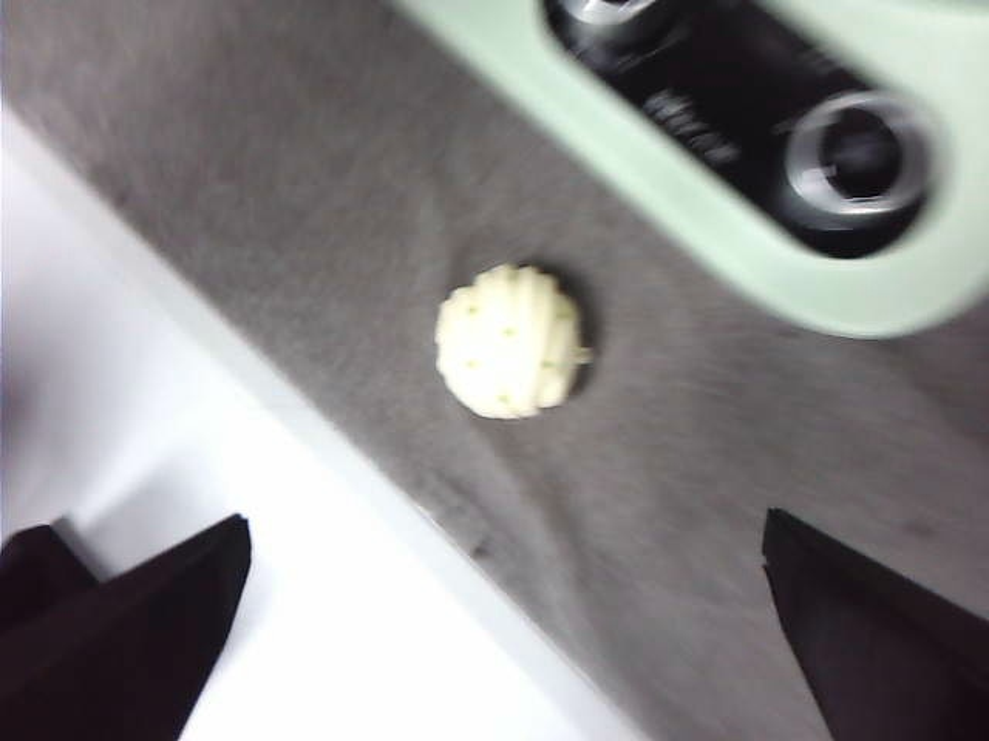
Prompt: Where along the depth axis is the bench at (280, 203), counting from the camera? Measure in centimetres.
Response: 29.5 centimetres

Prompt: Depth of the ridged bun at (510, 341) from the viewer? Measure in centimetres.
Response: 24.7 centimetres

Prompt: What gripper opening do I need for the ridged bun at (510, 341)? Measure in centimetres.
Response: 5.6 centimetres

